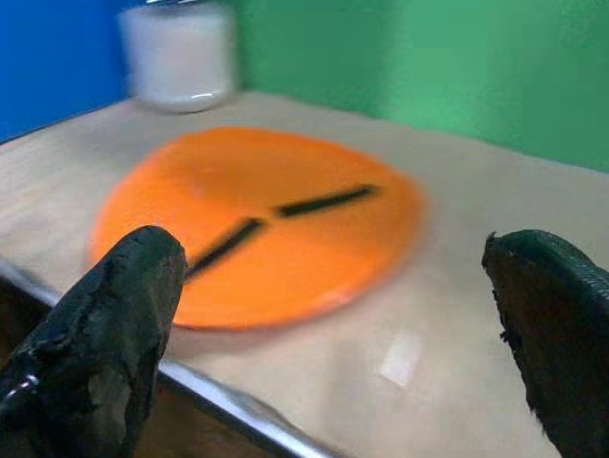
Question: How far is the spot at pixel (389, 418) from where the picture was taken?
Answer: 21.1 cm

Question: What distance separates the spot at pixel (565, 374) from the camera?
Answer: 7.5 cm

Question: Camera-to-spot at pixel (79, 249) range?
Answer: 30.3 cm

